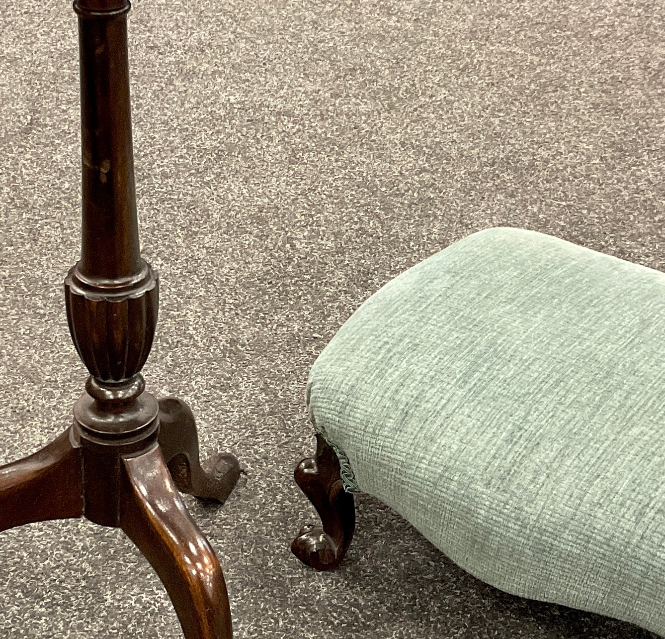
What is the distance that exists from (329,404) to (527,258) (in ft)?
0.99

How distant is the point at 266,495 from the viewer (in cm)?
163

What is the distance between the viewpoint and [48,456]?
1.28 metres

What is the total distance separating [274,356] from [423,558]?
433mm

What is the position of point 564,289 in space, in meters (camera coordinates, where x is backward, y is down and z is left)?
(-1.45, -0.03, -0.25)

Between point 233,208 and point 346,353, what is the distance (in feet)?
2.86

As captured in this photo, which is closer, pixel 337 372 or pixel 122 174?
pixel 122 174

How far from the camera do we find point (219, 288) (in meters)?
2.01

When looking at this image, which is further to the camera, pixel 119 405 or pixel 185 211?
pixel 185 211

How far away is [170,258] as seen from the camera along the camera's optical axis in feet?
6.83

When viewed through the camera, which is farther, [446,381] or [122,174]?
[446,381]

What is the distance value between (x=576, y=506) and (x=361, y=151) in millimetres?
1262

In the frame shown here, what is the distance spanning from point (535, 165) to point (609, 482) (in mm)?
1213

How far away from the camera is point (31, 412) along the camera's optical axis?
174 cm

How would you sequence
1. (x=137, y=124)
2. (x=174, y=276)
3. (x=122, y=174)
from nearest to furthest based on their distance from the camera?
(x=122, y=174)
(x=174, y=276)
(x=137, y=124)

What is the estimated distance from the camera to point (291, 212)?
2.21 meters

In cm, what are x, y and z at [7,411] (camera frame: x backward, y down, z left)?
(-174, 12, 42)

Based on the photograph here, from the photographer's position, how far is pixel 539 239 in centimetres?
158

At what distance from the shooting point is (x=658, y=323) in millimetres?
1387

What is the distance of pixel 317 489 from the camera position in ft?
4.84

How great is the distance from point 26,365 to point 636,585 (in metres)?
0.93

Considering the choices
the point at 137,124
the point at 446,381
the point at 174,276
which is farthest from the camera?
the point at 137,124

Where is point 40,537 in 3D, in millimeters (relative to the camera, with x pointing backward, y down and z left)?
(-1549, 249, 335)
